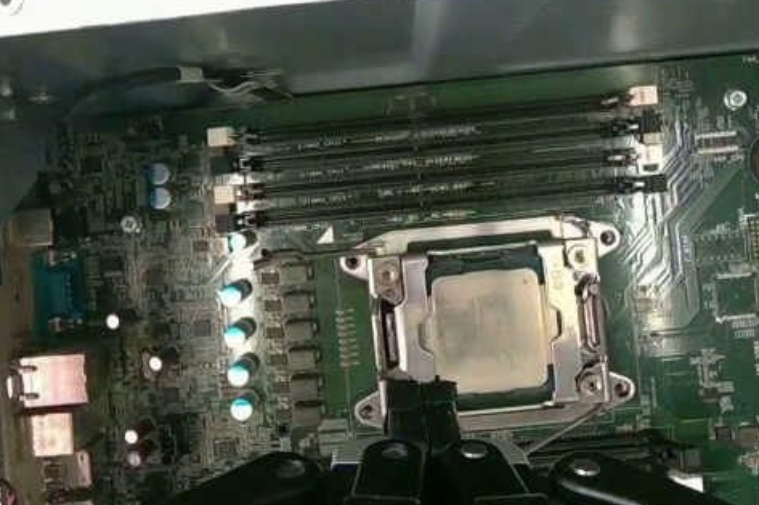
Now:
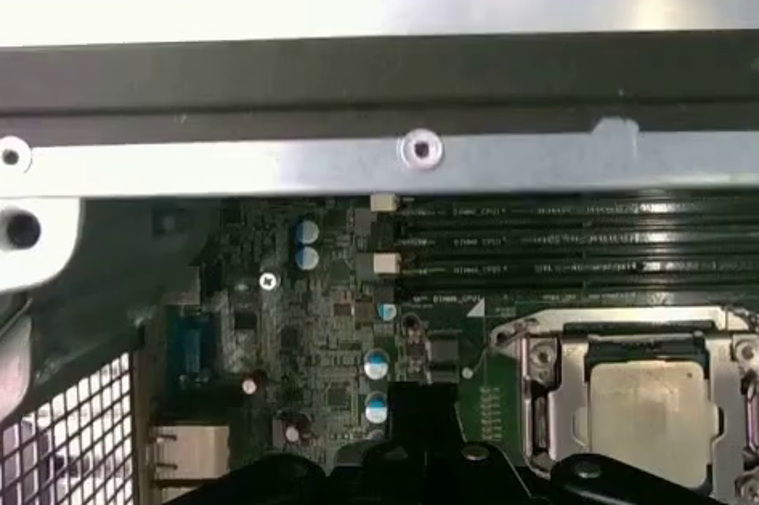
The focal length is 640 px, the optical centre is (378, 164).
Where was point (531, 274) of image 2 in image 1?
[375, 200]
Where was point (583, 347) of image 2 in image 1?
[423, 262]
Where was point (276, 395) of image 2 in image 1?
[146, 330]
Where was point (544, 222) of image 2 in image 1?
[382, 148]
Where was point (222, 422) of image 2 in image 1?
[78, 351]
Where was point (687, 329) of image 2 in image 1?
[523, 239]
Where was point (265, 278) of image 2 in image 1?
[126, 221]
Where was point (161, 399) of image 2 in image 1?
[26, 337]
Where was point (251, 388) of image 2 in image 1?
[114, 323]
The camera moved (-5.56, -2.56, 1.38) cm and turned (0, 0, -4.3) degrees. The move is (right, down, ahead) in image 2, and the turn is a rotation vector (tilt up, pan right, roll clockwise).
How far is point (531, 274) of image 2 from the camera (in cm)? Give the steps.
In image 1: (375, 200)
Lens distortion: small
Corrected for the turn = (375, 200) rotated by (0, 0, 4.3) degrees = (372, 200)
Disparity in x = 372 - 531 = -159 px
Pixels from centre = 372 - 378 = -6 px
Depth = (focal length * move right - pixels from centre * move ahead) / disparity = (640 * (-5.56) - (-6) * 1.38) / (-159) = (-3558.4 - (-8.28)) / (-159) = -3550.12 / (-159) = 22.3 cm
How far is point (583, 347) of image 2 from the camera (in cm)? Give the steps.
In image 1: (423, 262)
Lens distortion: small
Corrected for the turn = (423, 262) rotated by (0, 0, 4.3) degrees = (416, 265)
Disparity in x = 416 - 583 = -167 px
Pixels from centre = 416 - 378 = 38 px
Depth = (focal length * move right - pixels from centre * move ahead) / disparity = (640 * (-5.56) - 38 * 1.38) / (-167) = (-3558.4 - 52.44) / (-167) = -3610.84 / (-167) = 21.6 cm
